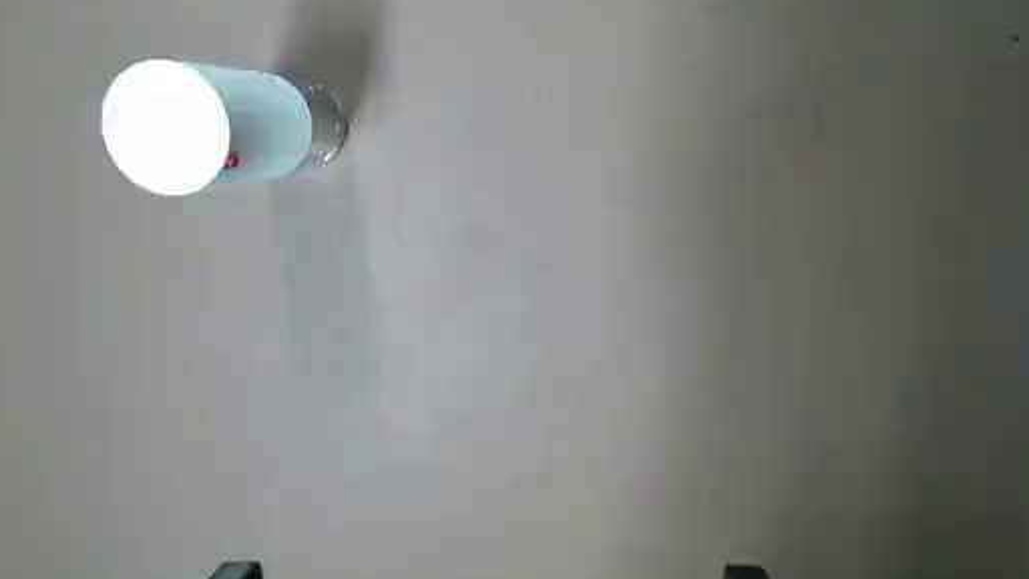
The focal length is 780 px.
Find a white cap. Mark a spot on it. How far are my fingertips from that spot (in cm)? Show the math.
Where the fingertips would meet: pixel (498, 575), depth ~ 15.6 cm
White cap: pixel (167, 135), depth ~ 34.8 cm
Forward = object depth - fingertip depth = 34.8 - 15.6 = 19.2 cm
Right of the fingertips ~ -15.9 cm
Down from the fingertips ~ -13.5 cm
Distance = sqrt(forward**2 + right**2 + down**2) = sqrt(19.2**2 + (-15.9)**2 + (-13.5)**2) = 28.3 cm
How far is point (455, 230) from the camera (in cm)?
53.0
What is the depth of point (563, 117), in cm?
50.8
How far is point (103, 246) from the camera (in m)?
0.55
